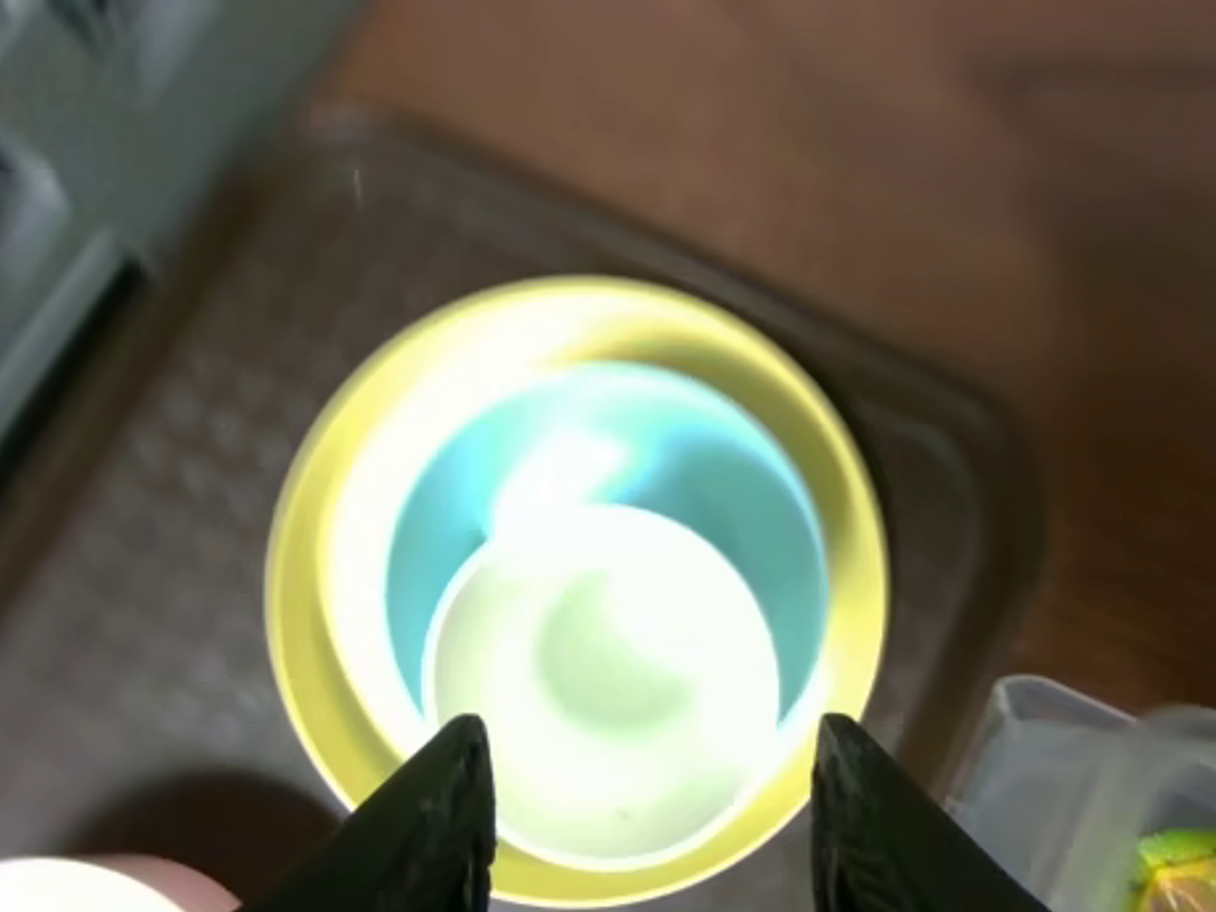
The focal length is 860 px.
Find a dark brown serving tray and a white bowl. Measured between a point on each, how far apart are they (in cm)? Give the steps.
Dark brown serving tray: pixel (109, 741), depth ≈ 27.3 cm
White bowl: pixel (600, 645), depth ≈ 27.2 cm
Offset in the image plane ≈ 16.0 cm
Depth offset = 27.3 - 27.2 = 0.1 cm
Straight-line distance = sqrt(offset in the image plane^2 + depth offset^2) = sqrt(16.0^2 + 0.1^2) = 16.0 cm
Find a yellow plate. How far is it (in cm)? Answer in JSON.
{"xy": [533, 327], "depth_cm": 27.5}
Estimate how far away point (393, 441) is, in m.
0.273
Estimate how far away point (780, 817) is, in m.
0.251
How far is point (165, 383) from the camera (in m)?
0.293
